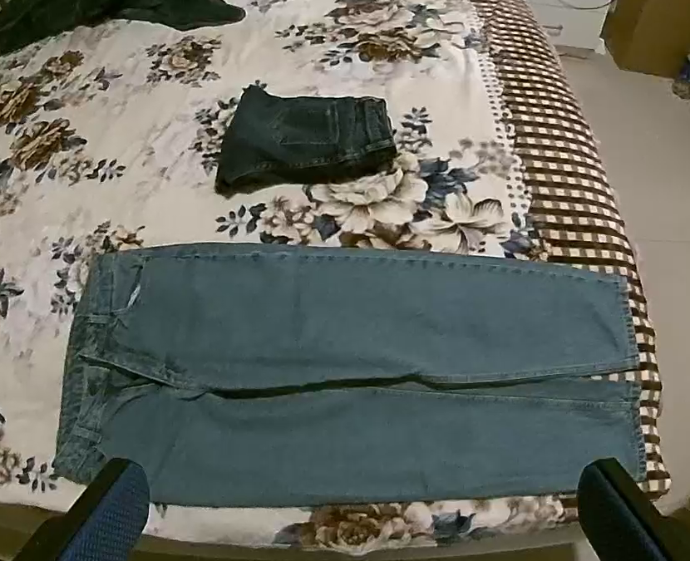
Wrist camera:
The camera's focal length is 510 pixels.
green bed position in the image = Not in frame
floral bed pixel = (51,150)
